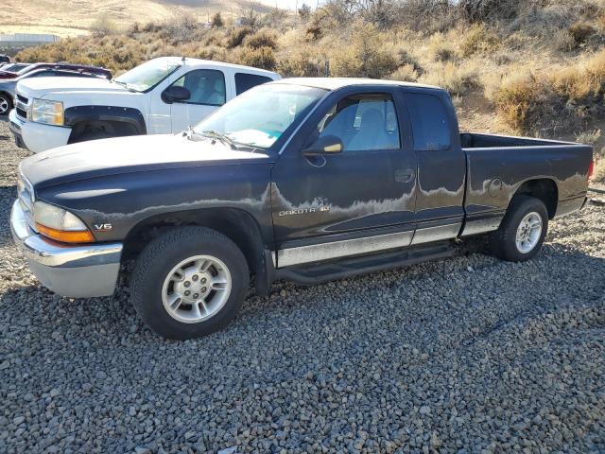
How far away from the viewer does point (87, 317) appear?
164 inches

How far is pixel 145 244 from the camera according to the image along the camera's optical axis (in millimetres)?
4176

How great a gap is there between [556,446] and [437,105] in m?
3.26

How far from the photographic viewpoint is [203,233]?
391 centimetres

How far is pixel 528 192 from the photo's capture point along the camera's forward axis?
6312 millimetres

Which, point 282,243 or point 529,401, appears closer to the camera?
point 529,401

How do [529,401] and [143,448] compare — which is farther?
[529,401]

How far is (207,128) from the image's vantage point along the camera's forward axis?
5.02 metres

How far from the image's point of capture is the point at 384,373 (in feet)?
12.2

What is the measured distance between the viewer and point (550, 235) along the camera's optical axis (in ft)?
23.5

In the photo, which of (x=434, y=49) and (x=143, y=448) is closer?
(x=143, y=448)

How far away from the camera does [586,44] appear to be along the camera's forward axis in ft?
56.6

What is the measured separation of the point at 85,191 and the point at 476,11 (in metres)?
22.5

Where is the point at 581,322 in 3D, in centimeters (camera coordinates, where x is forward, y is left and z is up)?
(467, -240, -81)

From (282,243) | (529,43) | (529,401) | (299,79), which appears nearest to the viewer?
(529,401)

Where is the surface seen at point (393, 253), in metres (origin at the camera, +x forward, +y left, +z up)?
(5.10, -0.85, -0.25)

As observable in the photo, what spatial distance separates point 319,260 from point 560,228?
4.41m

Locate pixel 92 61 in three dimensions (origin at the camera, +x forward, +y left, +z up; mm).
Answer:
(33312, 12866, 10148)

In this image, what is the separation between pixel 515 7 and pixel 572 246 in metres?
18.1

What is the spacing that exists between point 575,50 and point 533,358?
16422 mm

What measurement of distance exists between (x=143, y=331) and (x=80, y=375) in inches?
25.0

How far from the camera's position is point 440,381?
3.64m

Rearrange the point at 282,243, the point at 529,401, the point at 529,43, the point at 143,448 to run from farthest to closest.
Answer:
the point at 529,43 > the point at 282,243 > the point at 529,401 > the point at 143,448
